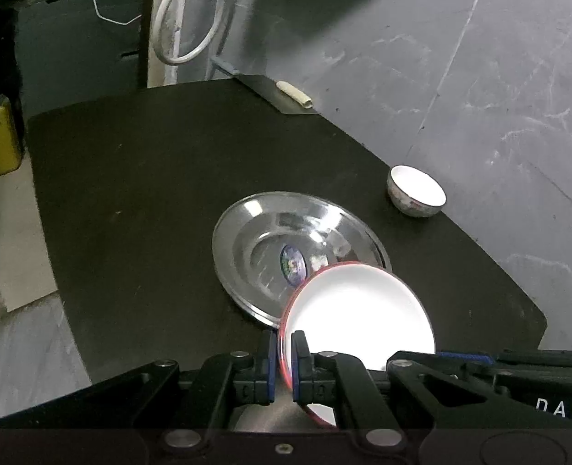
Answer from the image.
depth to the spot at pixel (68,355)	33.8 in
the spot at pixel (245,40) depth (from camera)	27.2 in
camera depth of the spot at pixel (376,17)	17.5 in
